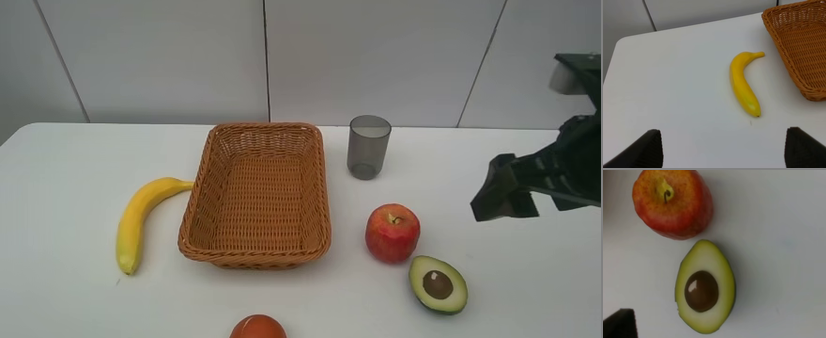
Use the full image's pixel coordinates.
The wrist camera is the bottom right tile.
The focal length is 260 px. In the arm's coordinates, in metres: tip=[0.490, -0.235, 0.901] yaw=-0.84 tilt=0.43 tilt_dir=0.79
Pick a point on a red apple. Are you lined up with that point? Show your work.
Red apple: at (672, 198)
Where the gripper would land: (737, 286)
Error right in the picture: about -0.061 m
Error up in the picture: about 0.088 m
Picture right, in the arm's axes = (cos(yaw), sin(yaw)) = (cos(-0.84), sin(-0.84)) = (0.667, -0.745)
Picture up, in the arm's axes = (-sin(yaw), cos(yaw)) = (0.745, 0.667)
Move = error right * picture right + error up * picture up = -0.061 * (0.667, -0.745) + 0.088 * (0.745, 0.667) = (0.025, 0.104) m
New position = tip + move = (0.490, -0.235) + (0.025, 0.104) = (0.515, -0.131) m
Distance to move = sqrt(0.025^2 + 0.104^2) = 0.107 m
Lined up (within 0.02 m)? 0.107 >= 0.02, so no
